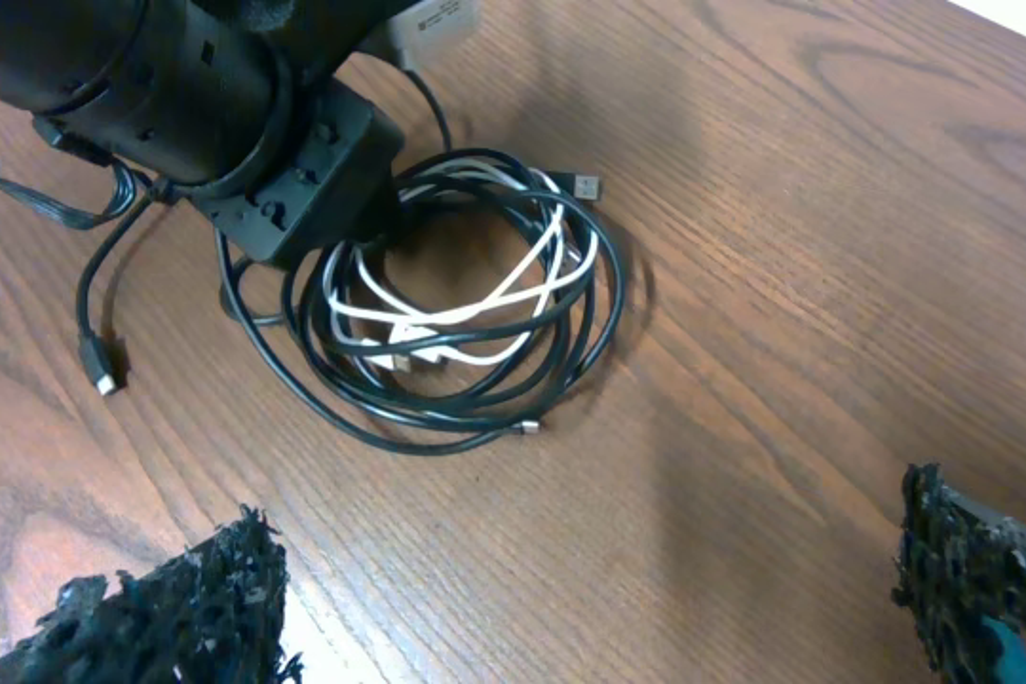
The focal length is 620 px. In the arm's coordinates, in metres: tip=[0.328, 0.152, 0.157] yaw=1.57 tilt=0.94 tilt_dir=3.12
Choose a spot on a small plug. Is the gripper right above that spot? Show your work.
Small plug: pixel (92, 350)
Spot straight below the gripper: (563, 635)
Gap right in the image ~ -0.220 m
Gap up in the image ~ 0.117 m
Image right, in the arm's axes = (cos(yaw), sin(yaw)) = (cos(1.57), sin(1.57)) = (0.001, 1.000)
Image up, in the arm's axes = (-sin(yaw), cos(yaw)) = (-1.000, 0.001)
Move = gap right * image right + gap up * image up = -0.220 * (0.001, 1.000) + 0.117 * (-1.000, 0.001) = (-0.117, -0.220) m
Target = tip + move = (0.328, 0.152) + (-0.117, -0.220) = (0.211, -0.068) m
Distance to move = sqrt((-0.117)**2 + (-0.220)**2) = 0.249 m
Lined up (within 0.02 m)? 0.249 >= 0.02, so no
